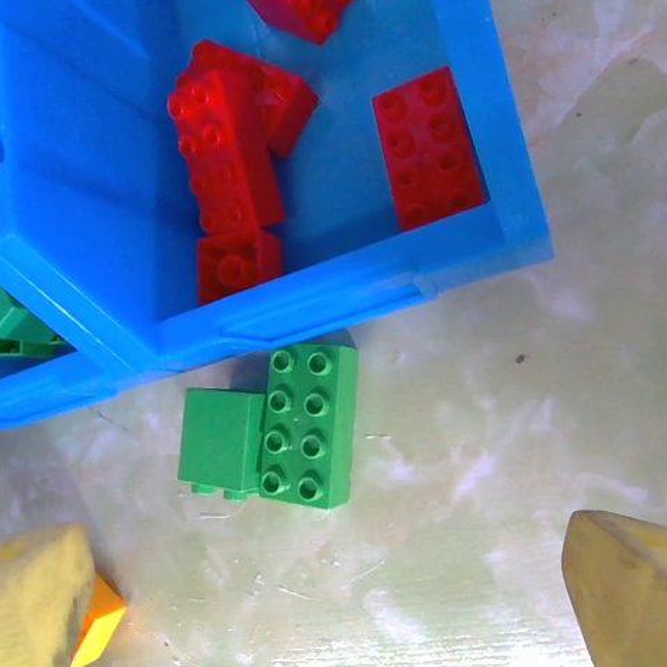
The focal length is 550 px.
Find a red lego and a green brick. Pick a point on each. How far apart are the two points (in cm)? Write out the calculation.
Red lego: at (422, 131), depth ≈ 20.7 cm
Green brick: at (310, 400), depth ≈ 21.6 cm
Difference across the image ≈ 11.1 cm
Depth difference = 21.6 − 20.7 = 0.9 cm
Distance = √(difference across the image² + depth difference²) = √(11.1² + 0.9²) = 11.1 cm
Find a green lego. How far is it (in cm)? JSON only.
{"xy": [4, 315], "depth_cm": 24.2}
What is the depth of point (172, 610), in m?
0.255
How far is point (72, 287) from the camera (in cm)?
17.7
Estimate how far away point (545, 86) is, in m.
0.211
